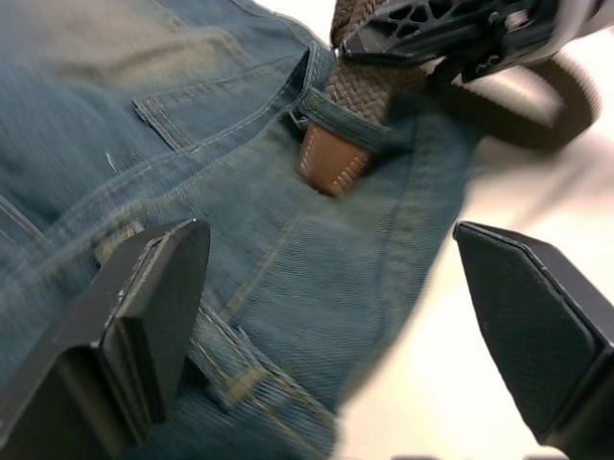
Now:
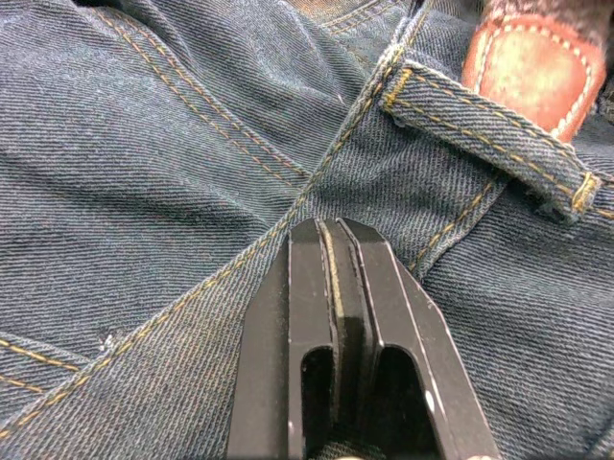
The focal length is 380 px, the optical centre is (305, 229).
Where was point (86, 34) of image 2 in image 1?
out of view
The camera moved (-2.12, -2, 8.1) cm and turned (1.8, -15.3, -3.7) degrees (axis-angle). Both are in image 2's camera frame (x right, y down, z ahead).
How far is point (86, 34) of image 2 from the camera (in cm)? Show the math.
Same point in image 1: out of view, so can't triangulate
Depth by eye: about 10.6 cm
